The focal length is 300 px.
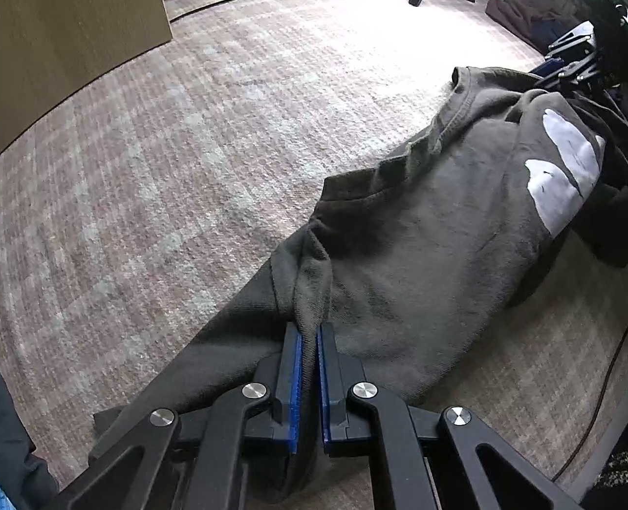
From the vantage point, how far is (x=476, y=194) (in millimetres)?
153

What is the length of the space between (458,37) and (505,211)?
281mm

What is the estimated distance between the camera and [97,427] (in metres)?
0.113

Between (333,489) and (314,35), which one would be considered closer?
(333,489)

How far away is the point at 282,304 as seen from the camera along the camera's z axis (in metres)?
0.124

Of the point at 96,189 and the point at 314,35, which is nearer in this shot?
the point at 96,189

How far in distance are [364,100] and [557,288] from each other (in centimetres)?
21.2

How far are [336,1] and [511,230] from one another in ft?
1.028

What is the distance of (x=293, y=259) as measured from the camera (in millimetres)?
136

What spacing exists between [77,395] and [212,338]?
0.335ft

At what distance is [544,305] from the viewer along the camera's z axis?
17.2 cm

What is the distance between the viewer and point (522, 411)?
14.8cm

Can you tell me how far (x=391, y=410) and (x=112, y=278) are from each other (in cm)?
15.6

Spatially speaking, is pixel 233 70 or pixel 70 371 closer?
pixel 70 371

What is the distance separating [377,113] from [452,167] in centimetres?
7.4

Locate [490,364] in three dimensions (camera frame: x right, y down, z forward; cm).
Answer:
(11.1, 6.9, 15.6)

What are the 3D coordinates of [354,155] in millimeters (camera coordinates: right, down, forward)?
(26, -64, 185)

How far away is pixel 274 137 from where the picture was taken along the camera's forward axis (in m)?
0.182

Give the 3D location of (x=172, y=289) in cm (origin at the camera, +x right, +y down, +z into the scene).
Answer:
(-7.5, 1.9, 14.7)

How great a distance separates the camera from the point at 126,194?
159 millimetres

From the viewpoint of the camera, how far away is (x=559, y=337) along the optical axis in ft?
0.548
